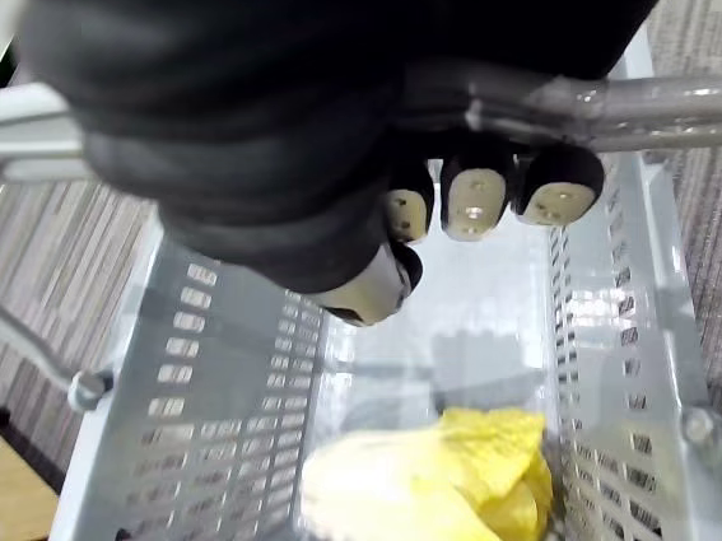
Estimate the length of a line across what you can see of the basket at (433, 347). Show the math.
True size ≈ 25.8 cm
Edge pixels: (112, 347), (699, 347)
Size in the image = 699 − 112 = 587 px
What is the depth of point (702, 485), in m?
0.122
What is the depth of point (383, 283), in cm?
9.1
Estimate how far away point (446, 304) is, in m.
0.360
